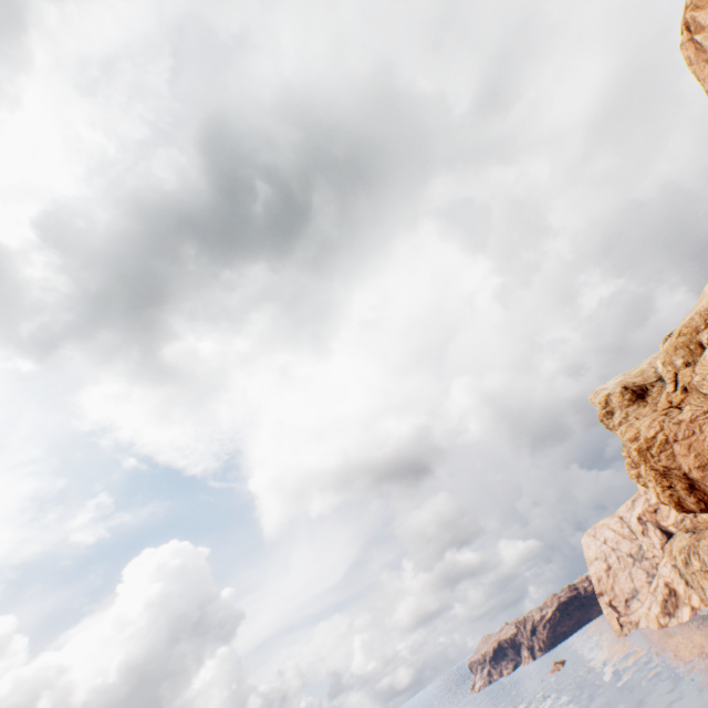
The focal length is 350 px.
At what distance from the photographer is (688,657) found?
75.9 m

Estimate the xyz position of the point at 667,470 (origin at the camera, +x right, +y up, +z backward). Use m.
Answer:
(42.83, -15.94, -48.34)

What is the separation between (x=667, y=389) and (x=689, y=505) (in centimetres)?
1616

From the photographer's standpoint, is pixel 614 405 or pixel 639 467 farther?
pixel 614 405

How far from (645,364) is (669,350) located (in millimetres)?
12375

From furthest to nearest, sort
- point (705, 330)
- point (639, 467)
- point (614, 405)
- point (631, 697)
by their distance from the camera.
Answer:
point (631, 697) → point (614, 405) → point (639, 467) → point (705, 330)

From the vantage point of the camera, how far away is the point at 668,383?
54.2 metres

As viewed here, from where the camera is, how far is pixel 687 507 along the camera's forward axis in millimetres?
48656

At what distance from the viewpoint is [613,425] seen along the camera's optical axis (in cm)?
6297

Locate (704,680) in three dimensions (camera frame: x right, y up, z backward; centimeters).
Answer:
(6417, -5991, -6488)

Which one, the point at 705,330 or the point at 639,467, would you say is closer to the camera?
the point at 705,330

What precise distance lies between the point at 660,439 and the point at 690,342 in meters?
15.1

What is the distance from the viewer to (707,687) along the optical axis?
62.4 meters

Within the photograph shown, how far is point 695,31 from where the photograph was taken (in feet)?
38.1

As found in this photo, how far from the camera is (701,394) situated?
155ft

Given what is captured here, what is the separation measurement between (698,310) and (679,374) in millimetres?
9703

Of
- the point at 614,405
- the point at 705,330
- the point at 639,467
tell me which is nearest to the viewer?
the point at 705,330

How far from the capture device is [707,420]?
43.8m

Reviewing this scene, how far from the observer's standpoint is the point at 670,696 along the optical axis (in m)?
67.3

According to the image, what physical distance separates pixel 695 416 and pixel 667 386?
10.4 m

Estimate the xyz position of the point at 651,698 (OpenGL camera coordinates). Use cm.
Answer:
(5968, -6924, -7112)

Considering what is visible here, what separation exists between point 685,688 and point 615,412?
55.2m

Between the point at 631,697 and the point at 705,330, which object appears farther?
the point at 631,697
